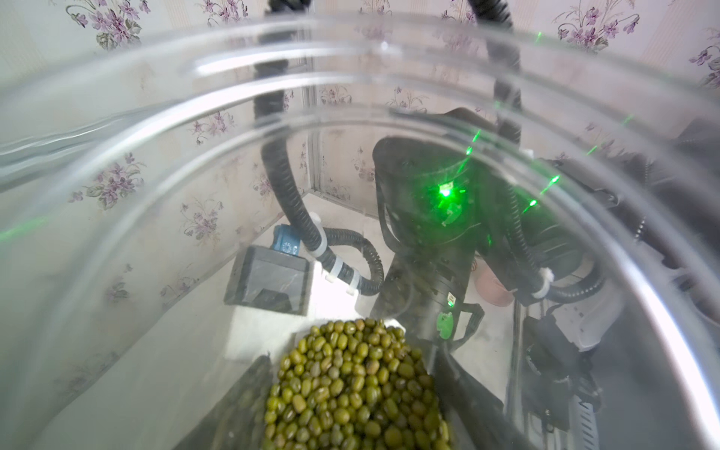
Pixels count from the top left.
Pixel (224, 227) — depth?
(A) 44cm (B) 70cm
(B)
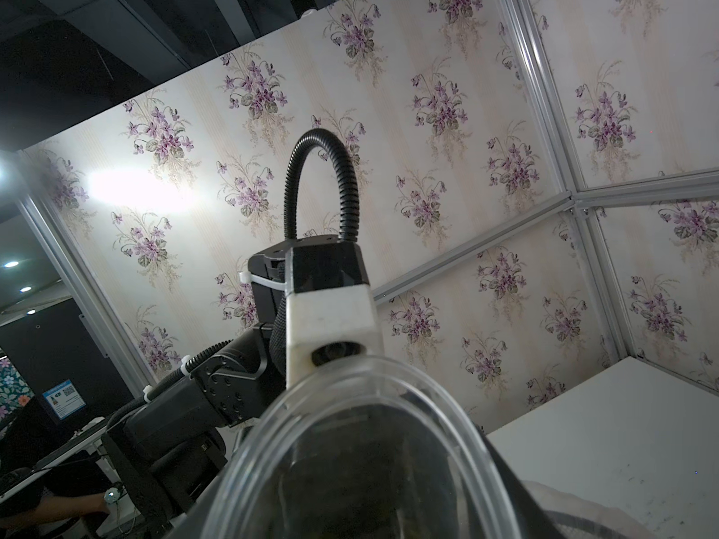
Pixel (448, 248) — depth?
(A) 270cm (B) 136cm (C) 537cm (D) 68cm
(D)
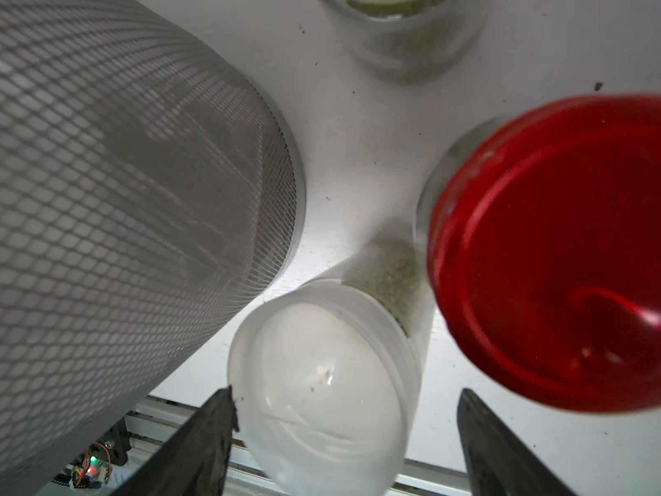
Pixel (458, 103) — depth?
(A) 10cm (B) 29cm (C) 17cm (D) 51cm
(C)
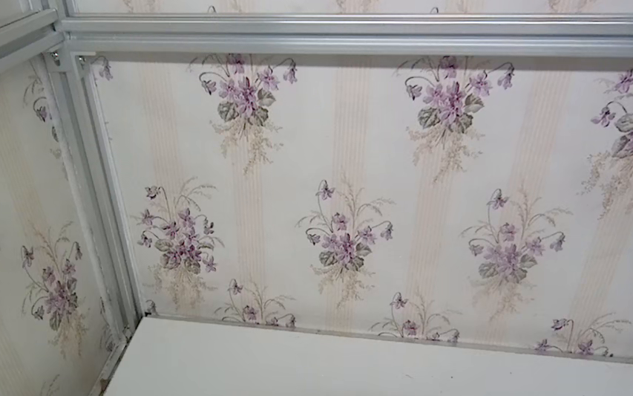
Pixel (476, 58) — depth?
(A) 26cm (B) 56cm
(B)
